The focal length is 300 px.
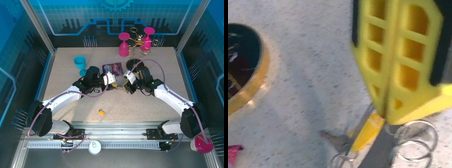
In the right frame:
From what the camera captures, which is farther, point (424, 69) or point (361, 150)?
point (361, 150)

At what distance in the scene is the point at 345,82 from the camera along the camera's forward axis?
1.164ft

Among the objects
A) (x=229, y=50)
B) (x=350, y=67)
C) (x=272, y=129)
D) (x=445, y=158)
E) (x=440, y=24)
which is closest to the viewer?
(x=440, y=24)

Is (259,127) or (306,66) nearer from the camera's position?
(259,127)

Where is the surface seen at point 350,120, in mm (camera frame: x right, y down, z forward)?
(11, 39, 325)

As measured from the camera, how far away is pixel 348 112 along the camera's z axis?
331 mm

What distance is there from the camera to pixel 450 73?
10.7 cm

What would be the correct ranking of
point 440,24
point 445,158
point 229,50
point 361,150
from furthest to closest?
point 229,50
point 361,150
point 445,158
point 440,24

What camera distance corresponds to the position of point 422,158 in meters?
0.283

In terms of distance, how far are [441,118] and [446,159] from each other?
0.138 feet

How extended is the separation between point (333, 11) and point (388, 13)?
0.320 metres

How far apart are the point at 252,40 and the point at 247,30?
0.026 meters

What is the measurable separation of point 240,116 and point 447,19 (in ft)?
1.025

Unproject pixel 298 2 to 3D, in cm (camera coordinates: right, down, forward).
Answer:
(-6.3, -12.4, 45.9)

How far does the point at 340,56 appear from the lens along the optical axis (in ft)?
1.241

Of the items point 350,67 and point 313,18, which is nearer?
point 350,67

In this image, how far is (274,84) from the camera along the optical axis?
379mm

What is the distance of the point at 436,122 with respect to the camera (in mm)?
301

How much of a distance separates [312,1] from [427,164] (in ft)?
0.947

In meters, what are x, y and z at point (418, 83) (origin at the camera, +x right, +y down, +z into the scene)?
(0.030, 0.000, 0.116)

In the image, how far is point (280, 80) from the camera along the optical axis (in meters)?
0.380

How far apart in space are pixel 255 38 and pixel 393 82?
0.315 m

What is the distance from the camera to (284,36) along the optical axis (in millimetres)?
424
